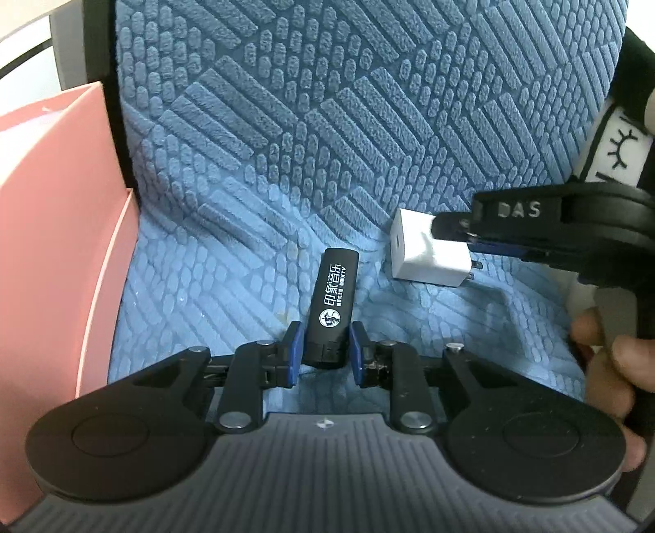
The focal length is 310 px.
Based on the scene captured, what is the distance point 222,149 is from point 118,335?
0.457ft

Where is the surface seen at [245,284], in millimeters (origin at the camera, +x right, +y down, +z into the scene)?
(-55, 17, 202)

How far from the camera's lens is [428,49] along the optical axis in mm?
152

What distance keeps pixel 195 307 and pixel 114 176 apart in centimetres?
10.8

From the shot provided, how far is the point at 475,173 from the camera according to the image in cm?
22.1

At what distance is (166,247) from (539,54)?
12.20 inches

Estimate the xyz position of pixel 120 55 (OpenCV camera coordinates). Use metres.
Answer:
(-0.124, -0.122, 0.122)

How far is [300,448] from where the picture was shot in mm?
53

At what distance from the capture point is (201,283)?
0.20 meters

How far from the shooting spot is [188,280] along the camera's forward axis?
19.6 cm

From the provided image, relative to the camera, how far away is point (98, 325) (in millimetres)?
141

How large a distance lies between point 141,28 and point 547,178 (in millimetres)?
329

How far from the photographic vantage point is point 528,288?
0.777 feet

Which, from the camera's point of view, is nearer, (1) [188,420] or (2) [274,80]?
(1) [188,420]

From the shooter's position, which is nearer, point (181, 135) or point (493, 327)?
point (181, 135)

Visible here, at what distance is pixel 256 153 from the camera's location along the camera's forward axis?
0.20m

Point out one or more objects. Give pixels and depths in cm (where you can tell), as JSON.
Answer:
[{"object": "white plug-in charger", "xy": [425, 262], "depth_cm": 21.0}, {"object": "pink box", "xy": [53, 205]}, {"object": "blue textured cushion", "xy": [368, 123], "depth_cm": 18.9}]
